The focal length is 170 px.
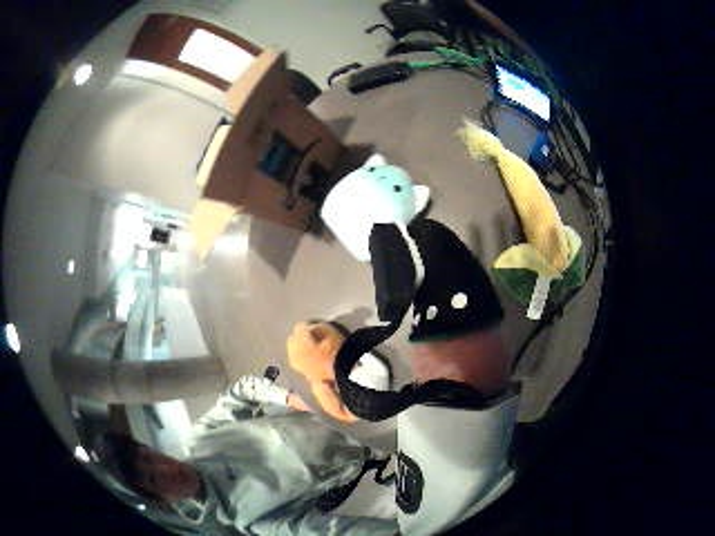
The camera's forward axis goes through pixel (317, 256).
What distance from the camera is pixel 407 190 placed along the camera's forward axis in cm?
18.7

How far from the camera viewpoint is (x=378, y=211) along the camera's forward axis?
0.188 m

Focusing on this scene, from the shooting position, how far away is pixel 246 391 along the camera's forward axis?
20.13 inches

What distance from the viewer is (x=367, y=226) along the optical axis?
200 millimetres

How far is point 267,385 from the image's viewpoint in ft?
1.702

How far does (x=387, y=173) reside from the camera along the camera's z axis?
19.0 centimetres

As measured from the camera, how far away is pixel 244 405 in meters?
0.484

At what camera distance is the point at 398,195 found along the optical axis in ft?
0.599

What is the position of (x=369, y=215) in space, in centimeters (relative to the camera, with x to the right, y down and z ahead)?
(6.1, -4.8, 19.4)

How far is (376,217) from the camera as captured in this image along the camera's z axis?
0.628ft
